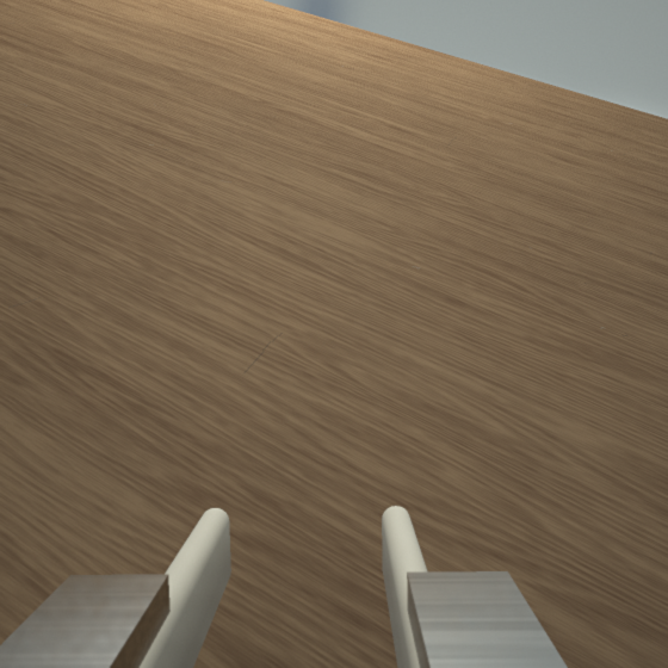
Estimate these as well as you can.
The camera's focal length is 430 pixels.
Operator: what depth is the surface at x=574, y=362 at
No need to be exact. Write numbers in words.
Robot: Twenty-two centimetres.
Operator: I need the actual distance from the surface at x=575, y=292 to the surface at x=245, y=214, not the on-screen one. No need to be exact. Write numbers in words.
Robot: Twenty-one centimetres.
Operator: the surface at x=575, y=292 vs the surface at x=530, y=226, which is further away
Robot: The surface at x=530, y=226.
